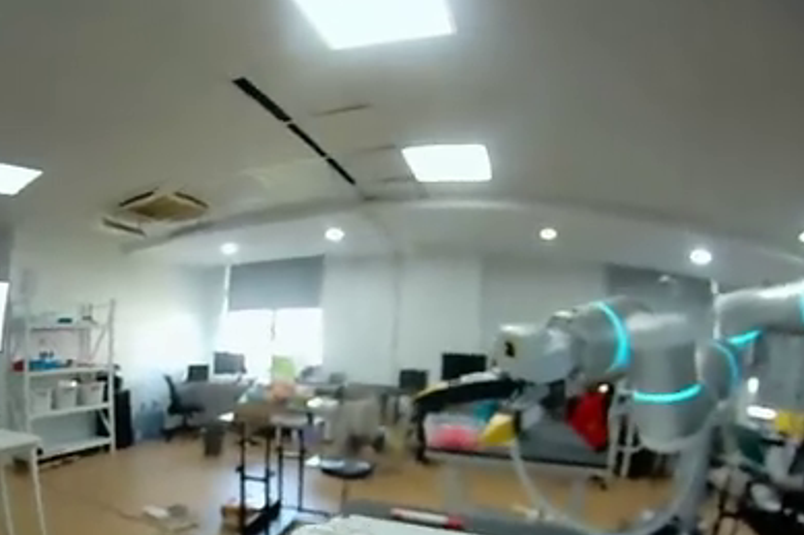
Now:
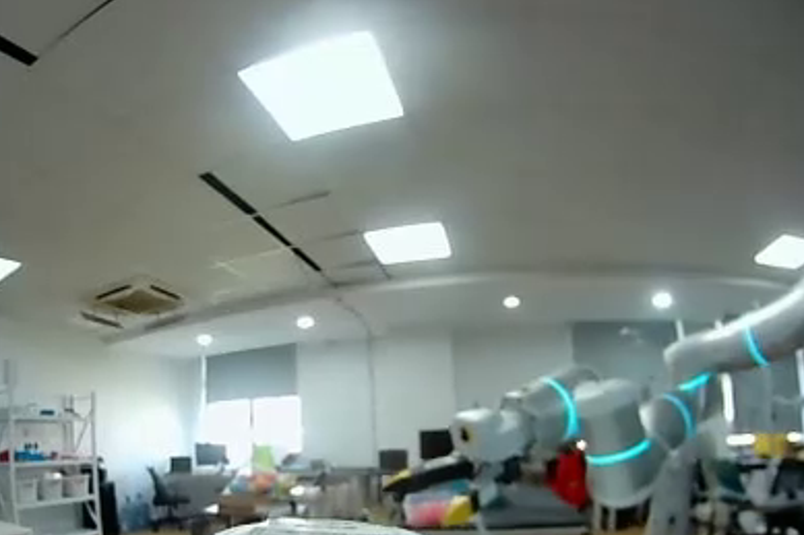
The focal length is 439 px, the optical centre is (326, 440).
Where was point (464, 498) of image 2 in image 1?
[506, 418]
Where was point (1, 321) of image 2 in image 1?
[19, 231]
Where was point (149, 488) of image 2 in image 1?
[165, 396]
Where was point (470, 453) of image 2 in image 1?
[513, 370]
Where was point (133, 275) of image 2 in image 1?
[157, 182]
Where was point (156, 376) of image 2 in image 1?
[177, 284]
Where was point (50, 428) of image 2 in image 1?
[67, 336]
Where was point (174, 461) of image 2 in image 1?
[192, 370]
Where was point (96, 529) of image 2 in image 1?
[108, 437]
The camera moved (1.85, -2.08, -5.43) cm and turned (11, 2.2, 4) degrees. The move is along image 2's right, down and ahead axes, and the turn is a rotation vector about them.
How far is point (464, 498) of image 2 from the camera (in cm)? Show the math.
Same point in image 1: (506, 418)
Lens distortion: too large to triangulate
Estimated depth ≈ 51.3 cm
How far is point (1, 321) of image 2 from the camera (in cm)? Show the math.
Same point in image 1: (19, 231)
Lens distortion: too large to triangulate
Estimated depth ≈ 369.5 cm
